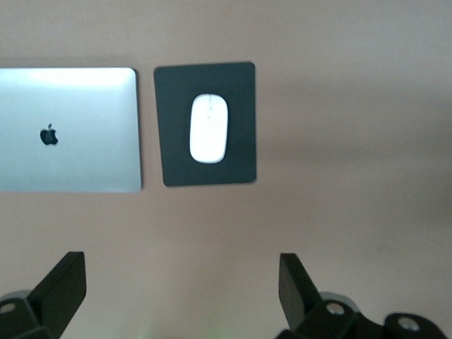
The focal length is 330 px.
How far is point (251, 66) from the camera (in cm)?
52.8
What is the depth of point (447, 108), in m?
0.549
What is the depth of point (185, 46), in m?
0.522
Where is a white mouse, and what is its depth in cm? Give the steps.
Pixel: (210, 109)
Edges: (208, 94), (208, 163)
Apparent size = 163 - 94 = 69 px
Physical size ≈ 11.4 cm
Depth = focal length * physical size / apparent size = 330 * 11.4 / 69 = 54.5 cm
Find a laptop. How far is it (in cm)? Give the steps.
Pixel: (53, 129)
Edges: (44, 68), (44, 190)
Apparent size = 190 - 68 = 122 px
Physical size ≈ 21.0 cm
Depth = focal length * physical size / apparent size = 330 * 21.0 / 122 = 56.8 cm
